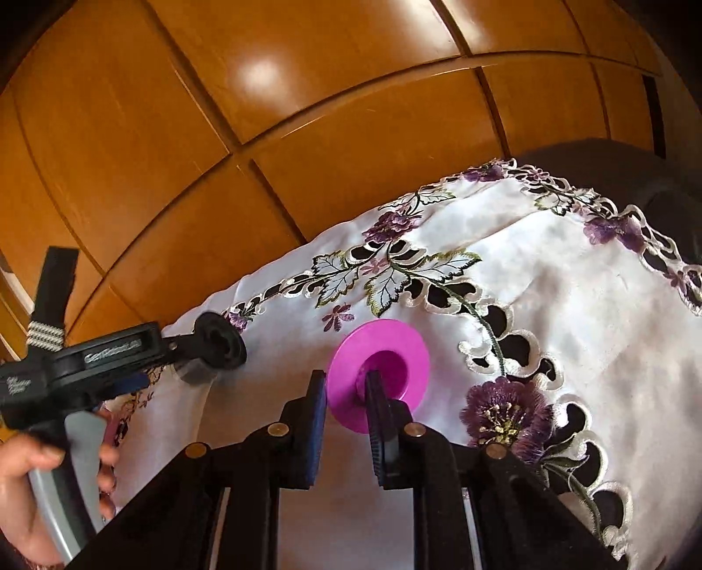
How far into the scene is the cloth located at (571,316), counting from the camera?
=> 11.3cm
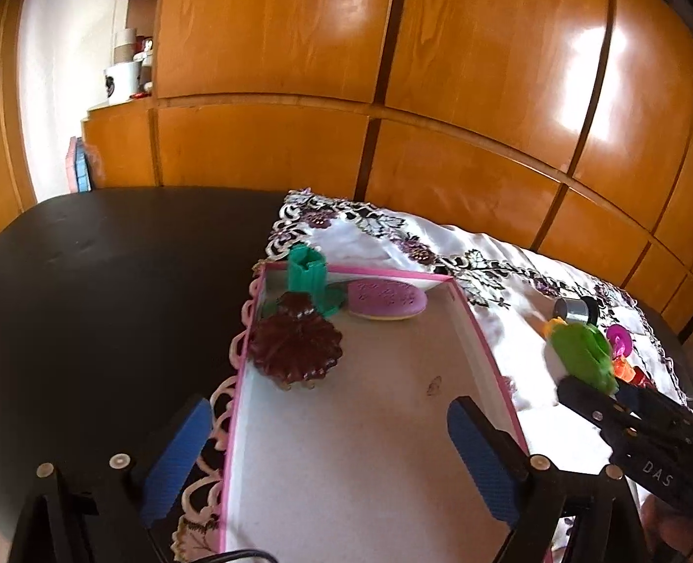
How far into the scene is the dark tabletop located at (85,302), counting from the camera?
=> 23.1cm
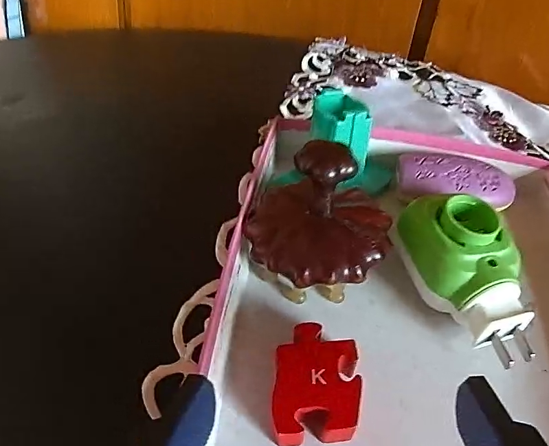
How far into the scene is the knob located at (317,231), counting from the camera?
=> 17.3cm
